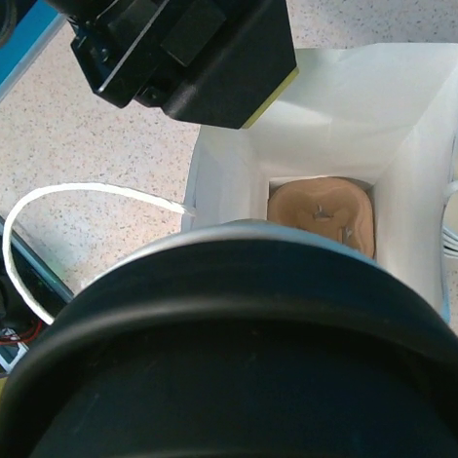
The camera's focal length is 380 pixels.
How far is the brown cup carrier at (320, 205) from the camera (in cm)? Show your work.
Physical size ≈ 9.4 cm
Endpoints: (278, 190), (372, 224)
Apparent size = √((372 - 278)² + (224 - 190)²) = 100 px
Depth = focal length × physical size / apparent size = 380 × 9.4 / 100 = 35.7 cm
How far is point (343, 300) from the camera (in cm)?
5.8
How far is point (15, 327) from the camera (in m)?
0.448
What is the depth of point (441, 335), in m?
0.062
